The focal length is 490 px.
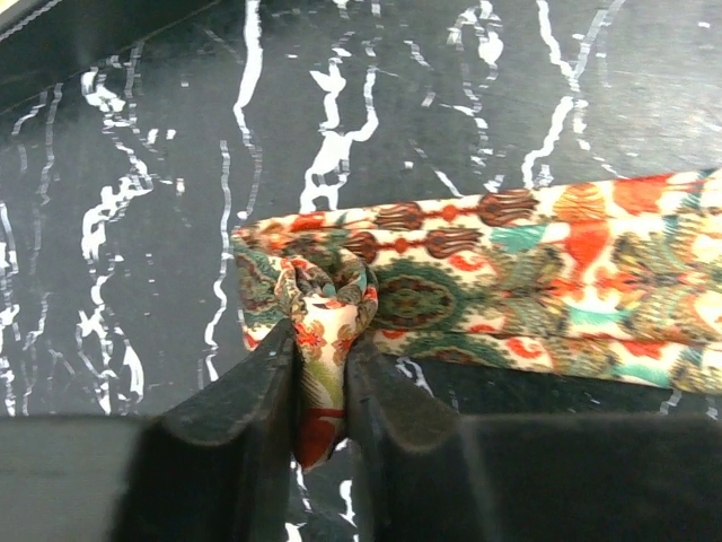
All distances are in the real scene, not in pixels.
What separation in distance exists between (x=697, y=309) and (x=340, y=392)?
9.5 cm

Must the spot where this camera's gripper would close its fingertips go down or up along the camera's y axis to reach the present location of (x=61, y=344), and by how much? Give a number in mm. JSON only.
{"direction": "down", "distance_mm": 24}

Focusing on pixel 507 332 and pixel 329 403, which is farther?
pixel 507 332

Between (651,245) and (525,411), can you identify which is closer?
(651,245)

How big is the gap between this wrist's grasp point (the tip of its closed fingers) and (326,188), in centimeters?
6.2

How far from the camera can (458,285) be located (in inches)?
6.14

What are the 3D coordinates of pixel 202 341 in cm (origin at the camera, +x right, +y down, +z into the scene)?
(-7.4, 3.3, 22.2)

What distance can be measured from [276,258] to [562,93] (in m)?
0.101

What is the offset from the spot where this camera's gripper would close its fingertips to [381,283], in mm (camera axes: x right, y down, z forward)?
(20, -15, 20)

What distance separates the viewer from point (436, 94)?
6.45 inches

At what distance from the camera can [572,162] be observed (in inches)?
5.90

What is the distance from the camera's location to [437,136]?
165 mm

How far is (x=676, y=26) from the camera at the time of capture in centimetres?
13.6

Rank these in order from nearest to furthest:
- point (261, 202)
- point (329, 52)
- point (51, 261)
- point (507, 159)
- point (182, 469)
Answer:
1. point (182, 469)
2. point (507, 159)
3. point (329, 52)
4. point (261, 202)
5. point (51, 261)

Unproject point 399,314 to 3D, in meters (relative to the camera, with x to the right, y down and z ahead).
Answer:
(0.013, 0.015, 0.168)

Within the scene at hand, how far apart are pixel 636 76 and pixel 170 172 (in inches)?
7.10

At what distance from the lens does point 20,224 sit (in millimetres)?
271

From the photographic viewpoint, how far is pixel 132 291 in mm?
238

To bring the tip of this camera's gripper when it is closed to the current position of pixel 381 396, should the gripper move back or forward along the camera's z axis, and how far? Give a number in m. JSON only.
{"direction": "back", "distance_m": 0.059}

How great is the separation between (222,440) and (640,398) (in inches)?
5.31

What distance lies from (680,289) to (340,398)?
94 millimetres

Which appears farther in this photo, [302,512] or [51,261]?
[51,261]

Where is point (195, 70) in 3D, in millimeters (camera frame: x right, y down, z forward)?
(-71, -86, 204)

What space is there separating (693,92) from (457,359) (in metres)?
0.100

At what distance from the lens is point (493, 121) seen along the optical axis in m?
0.158

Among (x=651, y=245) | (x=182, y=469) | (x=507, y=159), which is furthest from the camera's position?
(x=507, y=159)

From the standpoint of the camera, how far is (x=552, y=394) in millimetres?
160
